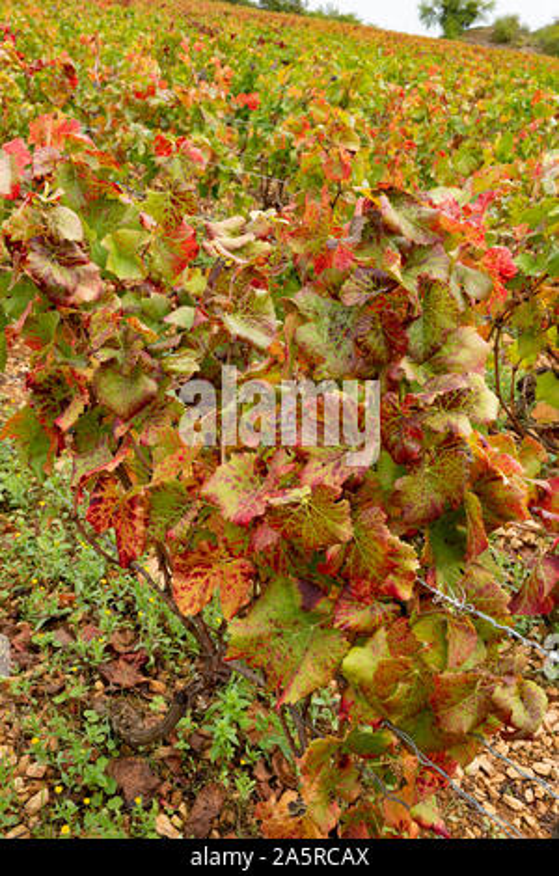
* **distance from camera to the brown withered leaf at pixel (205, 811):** 1.61 m
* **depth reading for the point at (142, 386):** 1.02 m
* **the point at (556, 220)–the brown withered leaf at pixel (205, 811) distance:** 1.14 m
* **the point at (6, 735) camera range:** 1.71 m
